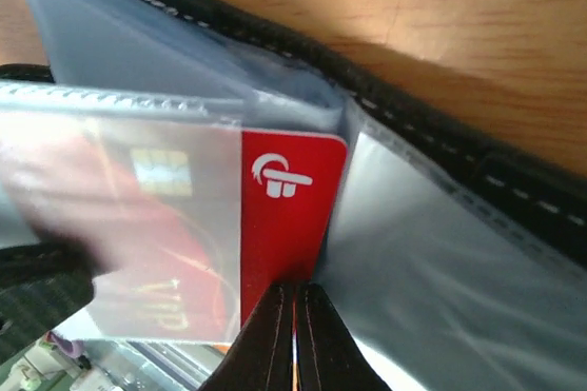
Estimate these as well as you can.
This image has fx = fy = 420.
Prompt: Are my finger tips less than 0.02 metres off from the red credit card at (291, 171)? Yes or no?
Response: No

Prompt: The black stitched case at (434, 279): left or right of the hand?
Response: Right

